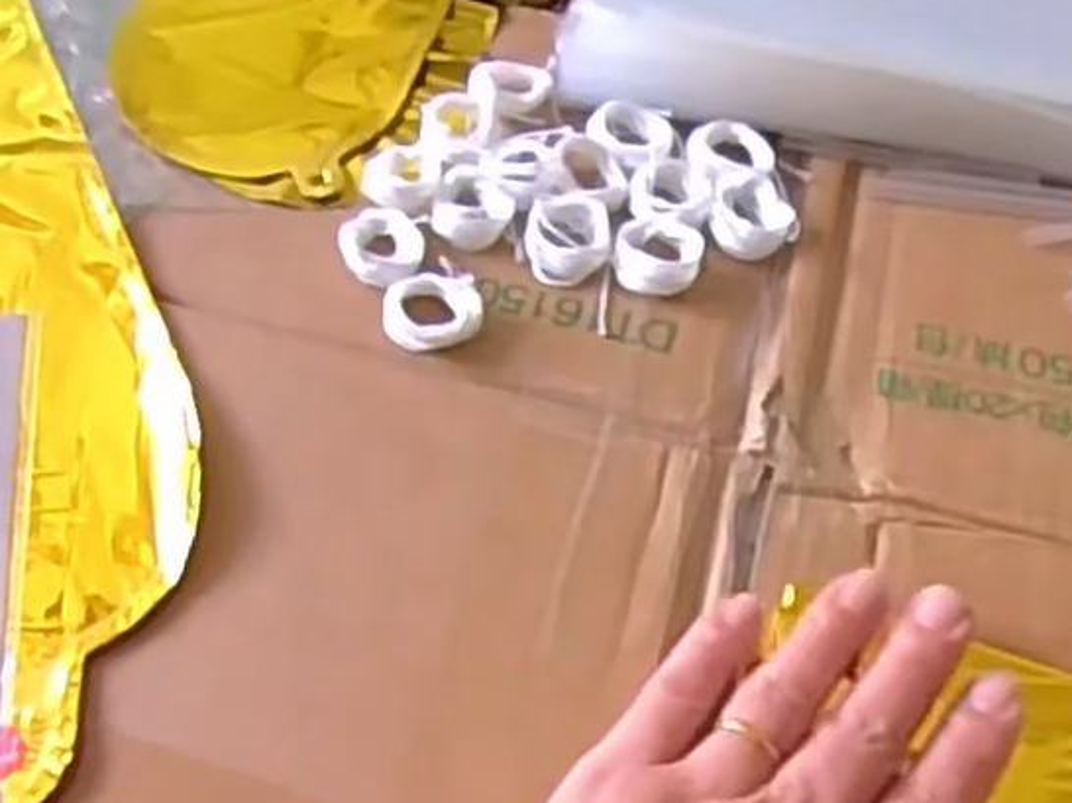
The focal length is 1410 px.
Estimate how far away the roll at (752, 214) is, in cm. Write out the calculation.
Endpoints: (751, 169), (751, 261)
Physical size ≈ 3.0 cm
Size in the image = 261 - 169 = 92 px
Depth = focal length * physical size / size in the image = 1410 * 3.0 / 92 = 46.0 cm
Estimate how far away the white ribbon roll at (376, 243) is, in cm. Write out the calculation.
Endpoints: (337, 246), (425, 246)
Physical size ≈ 2.8 cm
Size in the image = 425 - 337 = 88 px
Depth = focal length * physical size / size in the image = 1410 * 2.8 / 88 = 44.9 cm
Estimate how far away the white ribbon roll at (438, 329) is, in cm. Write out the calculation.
Endpoints: (381, 312), (485, 312)
Physical size ≈ 3.2 cm
Size in the image = 485 - 381 = 104 px
Depth = focal length * physical size / size in the image = 1410 * 3.2 / 104 = 43.4 cm
